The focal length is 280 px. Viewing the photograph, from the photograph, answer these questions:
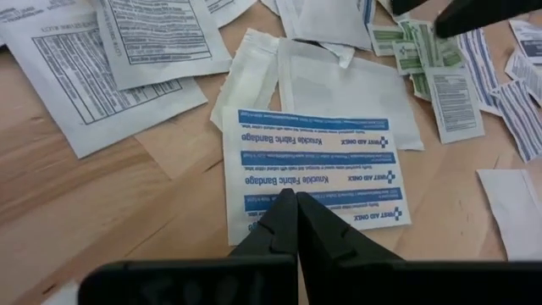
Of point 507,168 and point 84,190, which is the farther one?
point 507,168

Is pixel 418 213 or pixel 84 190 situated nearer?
pixel 84 190

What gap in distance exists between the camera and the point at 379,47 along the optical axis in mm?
169

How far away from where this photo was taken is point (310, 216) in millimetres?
82

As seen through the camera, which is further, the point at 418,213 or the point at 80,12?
the point at 418,213

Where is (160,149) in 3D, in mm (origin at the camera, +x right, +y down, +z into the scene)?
(-41, -2, 98)

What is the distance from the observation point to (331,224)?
0.076 m

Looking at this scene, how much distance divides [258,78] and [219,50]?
21 mm

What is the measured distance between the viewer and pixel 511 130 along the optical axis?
201mm

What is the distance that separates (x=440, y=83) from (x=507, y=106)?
0.255 feet

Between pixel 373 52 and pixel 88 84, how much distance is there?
0.485 feet

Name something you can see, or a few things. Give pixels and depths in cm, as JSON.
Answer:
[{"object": "blue-striped bandage packet", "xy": [315, 180], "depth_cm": 12.0}, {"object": "wooden table", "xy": [102, 221], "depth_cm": 8.5}]

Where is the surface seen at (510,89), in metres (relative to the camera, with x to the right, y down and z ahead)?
(0.193, -0.053, 0.221)

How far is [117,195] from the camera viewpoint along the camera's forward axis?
8.8 centimetres

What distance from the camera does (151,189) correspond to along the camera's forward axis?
9.3 centimetres

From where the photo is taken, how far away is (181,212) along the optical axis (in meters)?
0.095

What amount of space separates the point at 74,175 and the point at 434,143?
0.580 ft

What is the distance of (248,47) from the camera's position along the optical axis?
0.128m
